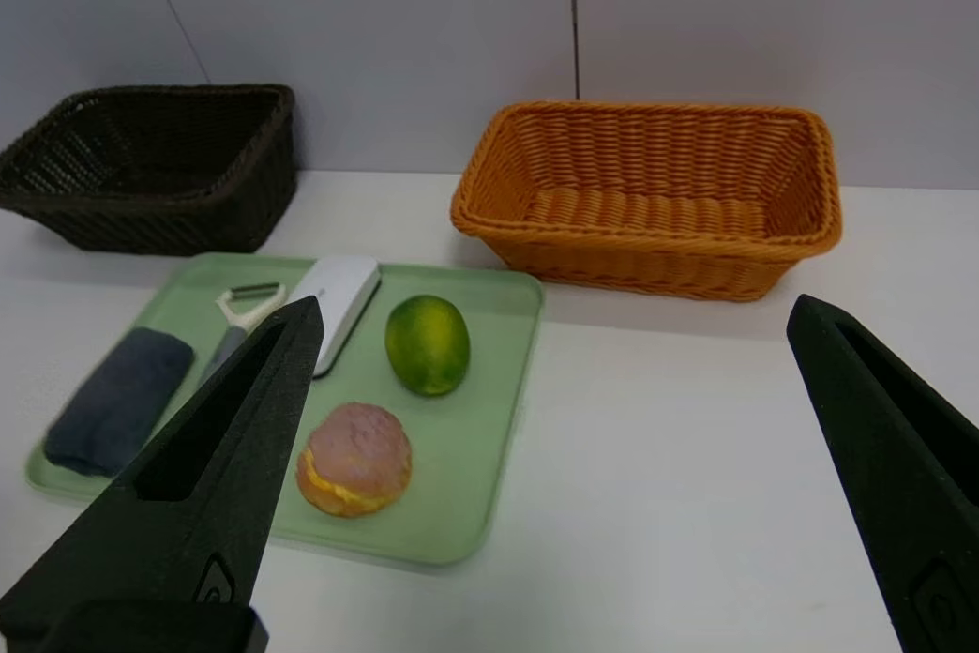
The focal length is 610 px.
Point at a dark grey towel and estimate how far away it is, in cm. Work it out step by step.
Pixel: (97, 434)
Edge pixels: (72, 469), (170, 336)
Size in pixels = √((170 - 72)² + (469 - 336)²) = 165 px
Physical size ≈ 12.2 cm
Depth = focal length × physical size / size in pixels = 610 × 12.2 / 165 = 45.1 cm
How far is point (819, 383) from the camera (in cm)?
10.5
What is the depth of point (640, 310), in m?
0.504
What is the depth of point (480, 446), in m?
0.439
